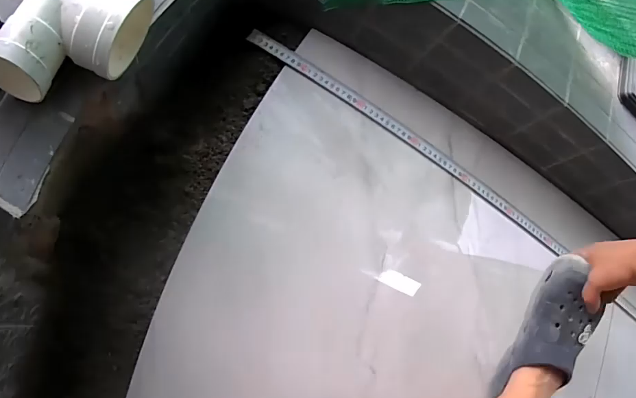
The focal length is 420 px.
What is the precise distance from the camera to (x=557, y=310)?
464mm

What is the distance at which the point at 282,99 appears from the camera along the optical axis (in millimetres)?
583

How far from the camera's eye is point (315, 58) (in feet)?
2.023

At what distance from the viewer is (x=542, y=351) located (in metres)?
0.465

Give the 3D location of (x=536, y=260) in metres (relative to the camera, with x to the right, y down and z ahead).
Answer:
(0.358, 0.095, 0.624)

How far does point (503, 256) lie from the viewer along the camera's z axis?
2.012 ft

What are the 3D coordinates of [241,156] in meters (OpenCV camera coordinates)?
(-0.101, -0.057, 0.547)

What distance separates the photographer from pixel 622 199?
621mm

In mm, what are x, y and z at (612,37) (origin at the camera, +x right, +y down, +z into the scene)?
(439, -282, 516)

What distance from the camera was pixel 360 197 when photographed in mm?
580

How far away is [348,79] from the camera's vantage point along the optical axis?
0.624 meters

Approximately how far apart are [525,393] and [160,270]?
491mm

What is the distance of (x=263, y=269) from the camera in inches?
20.39
